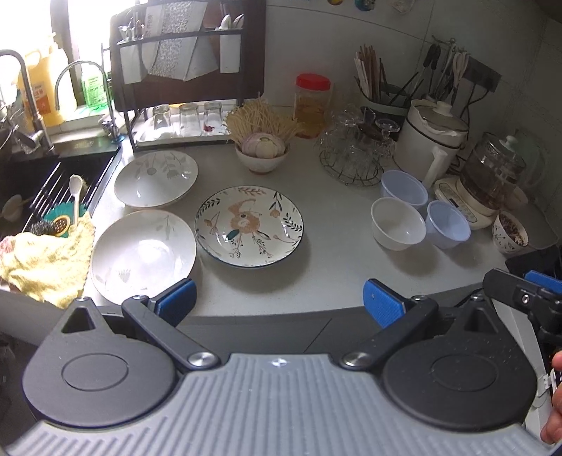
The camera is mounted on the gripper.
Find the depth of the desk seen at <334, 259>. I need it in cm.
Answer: 45.1 centimeters
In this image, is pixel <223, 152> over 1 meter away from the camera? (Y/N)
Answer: N
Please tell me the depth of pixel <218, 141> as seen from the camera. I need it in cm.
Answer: 64.0 centimeters
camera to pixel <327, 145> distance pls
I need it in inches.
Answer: 22.4 inches
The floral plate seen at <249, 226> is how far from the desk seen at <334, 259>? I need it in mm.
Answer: 160 millimeters
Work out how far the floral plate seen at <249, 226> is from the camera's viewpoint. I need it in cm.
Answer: 46.7 centimeters
